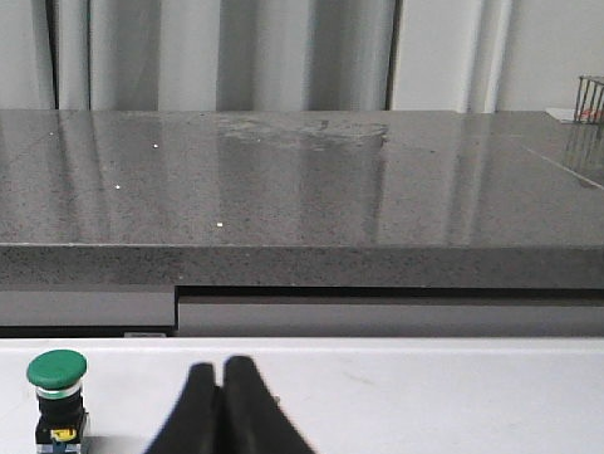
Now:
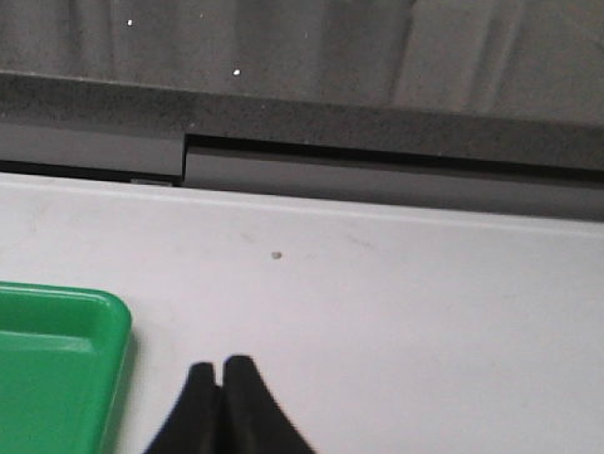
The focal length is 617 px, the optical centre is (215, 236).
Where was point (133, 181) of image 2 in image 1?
[127, 335]
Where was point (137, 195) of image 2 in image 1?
[131, 351]
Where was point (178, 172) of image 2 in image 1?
[171, 323]
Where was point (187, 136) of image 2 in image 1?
[177, 288]
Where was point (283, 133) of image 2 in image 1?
[269, 278]
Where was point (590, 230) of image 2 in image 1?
[588, 349]
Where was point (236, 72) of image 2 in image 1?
[219, 224]
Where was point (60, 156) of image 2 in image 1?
[54, 318]
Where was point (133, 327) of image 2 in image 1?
out of view
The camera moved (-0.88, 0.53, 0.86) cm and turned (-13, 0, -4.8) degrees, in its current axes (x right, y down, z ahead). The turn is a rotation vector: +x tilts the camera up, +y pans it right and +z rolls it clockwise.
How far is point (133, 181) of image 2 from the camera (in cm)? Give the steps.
Same point in image 1: (127, 335)
Lens distortion: small
Without the rotation = (127, 335) rotated by (13, 0, 4.8) degrees = (126, 187)
Disparity in x = 126 - 133 = -7 px, too small to triangulate
Depth by eye ≈ 57.9 cm
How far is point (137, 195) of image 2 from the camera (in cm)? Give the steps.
Same point in image 1: (131, 351)
Lens distortion: small
Without the rotation = (131, 351) rotated by (13, 0, 4.8) degrees = (129, 203)
Disparity in x = 129 - 137 = -8 px, too small to triangulate
Depth by eye ≈ 55.7 cm
